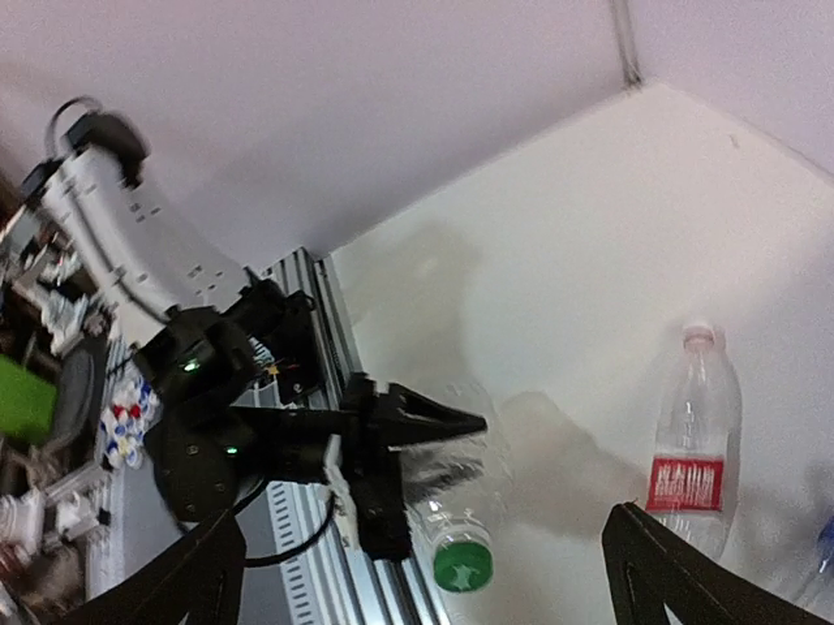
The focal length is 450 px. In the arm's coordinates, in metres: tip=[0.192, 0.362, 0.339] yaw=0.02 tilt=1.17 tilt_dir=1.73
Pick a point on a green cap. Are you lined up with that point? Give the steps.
Green cap: pixel (461, 563)
Where the gripper would land if lowered straight down: (548, 597)
Error right in the image ≈ -0.022 m
Error up in the image ≈ 0.011 m
Image right, in the arm's axes = (cos(yaw), sin(yaw)) = (cos(0.02), sin(0.02)) = (1.000, 0.020)
Image up, in the arm's axes = (-sin(yaw), cos(yaw)) = (-0.020, 1.000)
Move = error right × image right + error up × image up = -0.022 × (1.000, 0.020) + 0.011 × (-0.020, 1.000) = (-0.022, 0.011) m
New position = tip + move = (0.192, 0.362) + (-0.022, 0.011) = (0.170, 0.373) m
Distance to move = √((-0.022)² + 0.011²) = 0.025 m
Lined up (within 0.02 m)? 0.025 ≥ 0.02, so no
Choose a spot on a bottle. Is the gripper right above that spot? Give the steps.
Bottle: pixel (693, 482)
Where the gripper would land if lowered straight down: (548, 597)
Error right in the image ≈ 0.133 m
Error up in the image ≈ 0.060 m
Image right, in the arm's axes = (cos(yaw), sin(yaw)) = (cos(0.02), sin(0.02)) = (1.000, 0.020)
Image up, in the arm's axes = (-sin(yaw), cos(yaw)) = (-0.020, 1.000)
Move = error right × image right + error up × image up = 0.133 × (1.000, 0.020) + 0.060 × (-0.020, 1.000) = (0.132, 0.063) m
New position = tip + move = (0.192, 0.362) + (0.132, 0.063) = (0.324, 0.425) m
Distance to move = √(0.132² + 0.063²) = 0.146 m
Lined up (within 0.02 m)? 0.146 ≥ 0.02, so no
